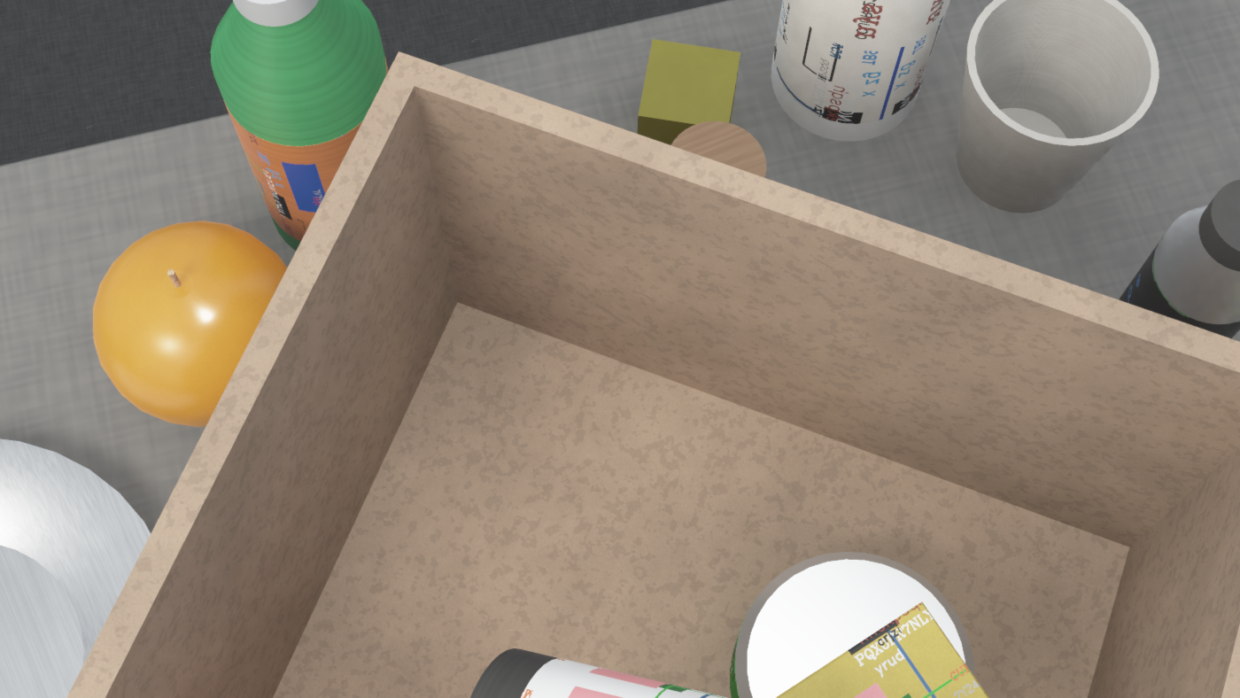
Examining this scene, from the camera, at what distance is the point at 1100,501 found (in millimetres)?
610

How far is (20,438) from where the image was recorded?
0.66 meters

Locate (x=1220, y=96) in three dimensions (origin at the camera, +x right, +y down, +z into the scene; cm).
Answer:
(25.9, -10.9, 71.9)

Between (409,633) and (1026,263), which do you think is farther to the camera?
(1026,263)

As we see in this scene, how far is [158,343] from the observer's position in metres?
0.60

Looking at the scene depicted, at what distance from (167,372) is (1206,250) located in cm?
37.2

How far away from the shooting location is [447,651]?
24.47 inches

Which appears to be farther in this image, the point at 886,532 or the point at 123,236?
the point at 123,236

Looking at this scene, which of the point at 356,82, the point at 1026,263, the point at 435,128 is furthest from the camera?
the point at 1026,263

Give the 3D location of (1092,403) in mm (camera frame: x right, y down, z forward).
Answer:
(154, 18, 541)

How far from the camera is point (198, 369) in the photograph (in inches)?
23.67

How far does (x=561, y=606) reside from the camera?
24.74 inches

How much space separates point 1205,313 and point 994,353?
113 mm

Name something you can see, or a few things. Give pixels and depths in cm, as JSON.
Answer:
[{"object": "cube", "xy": [685, 89], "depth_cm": 67.5}]

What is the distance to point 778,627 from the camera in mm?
591

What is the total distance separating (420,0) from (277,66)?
1214 millimetres

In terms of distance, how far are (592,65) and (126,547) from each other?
0.28 meters

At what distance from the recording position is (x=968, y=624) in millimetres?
627
